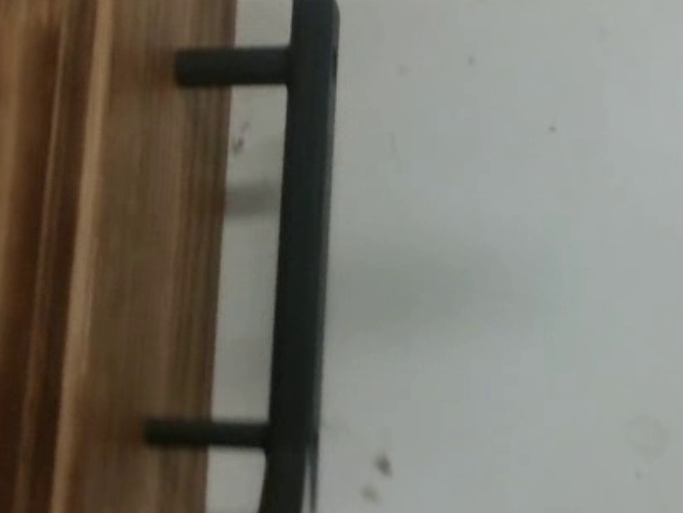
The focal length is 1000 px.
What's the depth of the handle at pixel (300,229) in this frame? Approximately 32.5 centimetres
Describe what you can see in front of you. A dark bar handle on two posts sticks out from a brown wooden surface on the left. The rest of the view is a plain, pale surface with a few small dark marks and faint shadows.
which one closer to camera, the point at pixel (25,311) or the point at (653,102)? The point at pixel (25,311)
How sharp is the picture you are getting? Somewhat blurry
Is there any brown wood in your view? Yes, there is brown wood along the left side.
